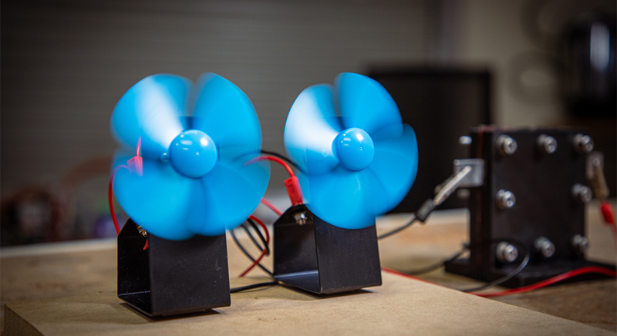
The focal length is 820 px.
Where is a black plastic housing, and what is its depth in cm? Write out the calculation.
Position in the image: (172, 273)
Endpoints: (118, 265), (228, 281)
Apparent size = sqrt((228 - 118)^2 + (281 - 265)^2) = 111 px
Real size: about 6.3 cm
Depth = focal length * real size / apparent size = 820 * 6.3 / 111 = 46.5 cm
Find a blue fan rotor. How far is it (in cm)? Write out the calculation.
Position in the image: (188, 155)
Endpoints: (168, 75), (208, 235)
Apparent size = sqrt((208 - 168)^2 + (235 - 75)^2) = 165 px
Real size: about 9.1 cm
Depth = focal length * real size / apparent size = 820 * 9.1 / 165 = 45.2 cm
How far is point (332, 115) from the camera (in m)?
0.501
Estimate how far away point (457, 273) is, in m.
0.652
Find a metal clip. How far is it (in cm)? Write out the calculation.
Position in the image: (597, 175)
Endpoints: (592, 152), (602, 199)
Apparent size = sqrt((602 - 592)^2 + (199 - 152)^2) = 48 px
Real size: about 4.1 cm
Depth = focal length * real size / apparent size = 820 * 4.1 / 48 = 70.0 cm
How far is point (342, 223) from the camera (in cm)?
49.6
